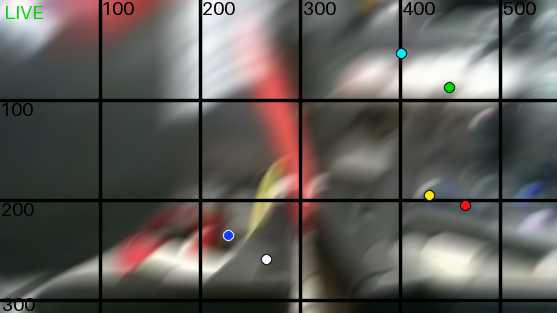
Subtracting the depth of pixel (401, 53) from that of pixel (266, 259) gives -4.6 centimetres.
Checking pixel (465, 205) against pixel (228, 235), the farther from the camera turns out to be pixel (228, 235).
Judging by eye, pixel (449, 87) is 10.3 centimetres from the camera.
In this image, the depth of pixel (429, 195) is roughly 84.5 centimetres.
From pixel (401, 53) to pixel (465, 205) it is 83.7 centimetres.
